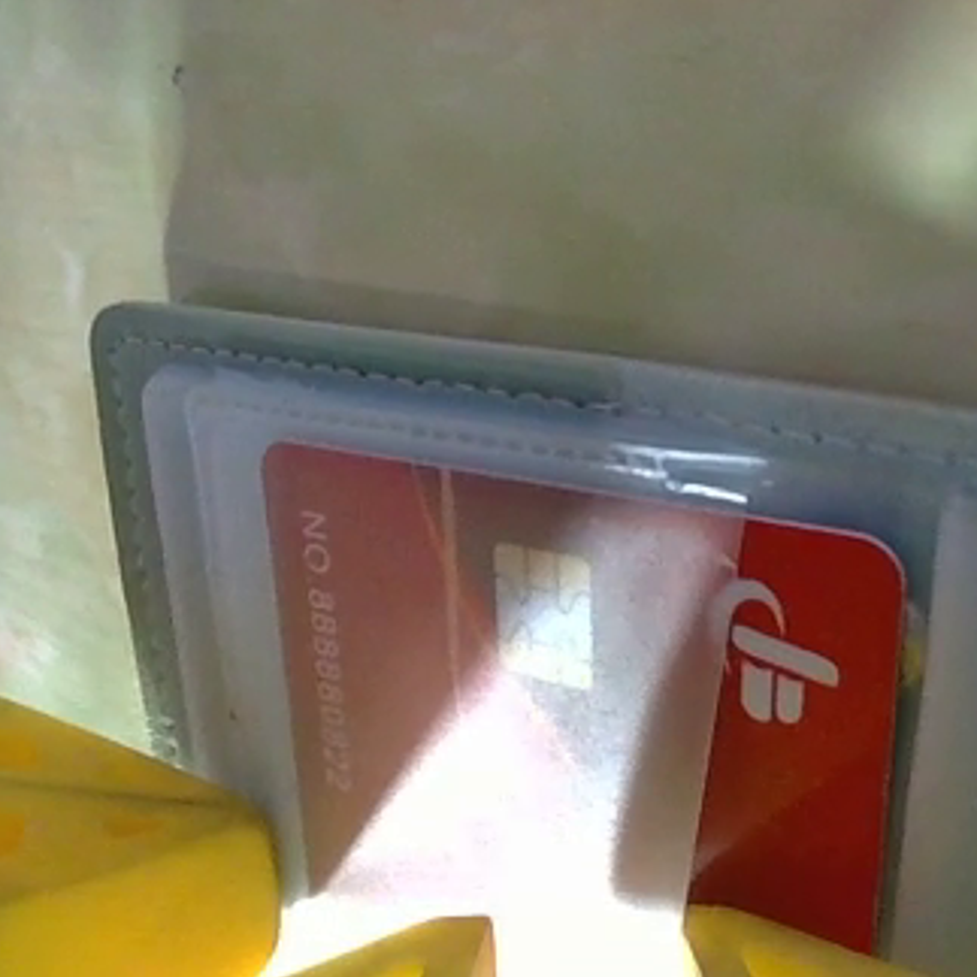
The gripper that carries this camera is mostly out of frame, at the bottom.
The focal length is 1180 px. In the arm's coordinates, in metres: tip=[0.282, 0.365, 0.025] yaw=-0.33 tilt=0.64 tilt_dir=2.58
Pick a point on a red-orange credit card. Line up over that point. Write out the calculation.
Red-orange credit card: pixel (470, 639)
Going straight down, the gripper lands at: (619, 937)
Offset right in the image ≈ -0.013 m
Offset up in the image ≈ 0.024 m
Image right, in the arm's axes = (cos(yaw), sin(yaw)) = (cos(-0.33), sin(-0.33)) = (0.946, -0.324)
Image up, in the arm's axes = (-sin(yaw), cos(yaw)) = (0.324, 0.946)
Move = offset right * image right + offset up * image up = -0.013 * (0.946, -0.324) + 0.024 * (0.324, 0.946) = (-0.005, 0.027) m
Target = tip + move = (0.282, 0.365) + (-0.005, 0.027) = (0.277, 0.392) m
Length of the move = sqrt((-0.005)^2 + 0.027^2) = 0.027 m
Lined up already (within 0.02 m)? 0.027 >= 0.02, so no
